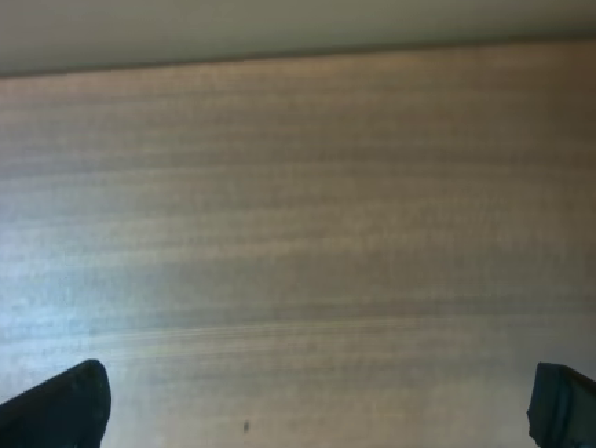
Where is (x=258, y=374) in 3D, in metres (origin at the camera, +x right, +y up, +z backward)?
(-0.030, -0.115, -0.345)

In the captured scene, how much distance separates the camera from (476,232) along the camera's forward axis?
358 millimetres

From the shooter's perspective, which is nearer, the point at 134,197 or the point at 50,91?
the point at 134,197

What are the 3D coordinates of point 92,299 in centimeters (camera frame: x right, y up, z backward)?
(-16.2, -6.0, -36.6)

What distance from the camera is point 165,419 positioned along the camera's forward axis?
34.2 centimetres

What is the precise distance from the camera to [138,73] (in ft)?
1.34

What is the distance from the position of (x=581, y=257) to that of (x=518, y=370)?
0.351ft

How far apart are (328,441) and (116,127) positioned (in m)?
0.31

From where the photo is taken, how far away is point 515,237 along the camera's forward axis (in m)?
0.36

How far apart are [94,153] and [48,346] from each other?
16.1 cm

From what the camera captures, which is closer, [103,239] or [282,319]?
[282,319]

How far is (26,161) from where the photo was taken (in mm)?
396

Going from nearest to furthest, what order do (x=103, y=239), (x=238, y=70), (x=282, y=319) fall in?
(x=282, y=319) < (x=103, y=239) < (x=238, y=70)

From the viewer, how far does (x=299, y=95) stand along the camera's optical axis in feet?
1.30

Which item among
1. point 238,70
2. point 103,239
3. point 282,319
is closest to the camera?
point 282,319

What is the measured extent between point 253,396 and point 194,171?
18.8cm

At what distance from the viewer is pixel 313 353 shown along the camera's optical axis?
1.134 feet

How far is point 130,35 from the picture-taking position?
15.21 inches

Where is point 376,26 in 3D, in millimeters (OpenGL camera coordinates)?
(68, 171, -381)

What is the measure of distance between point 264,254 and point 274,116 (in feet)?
0.40

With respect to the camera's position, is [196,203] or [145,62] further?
[145,62]

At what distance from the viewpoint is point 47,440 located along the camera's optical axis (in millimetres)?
78

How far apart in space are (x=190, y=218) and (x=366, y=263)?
14.9 centimetres
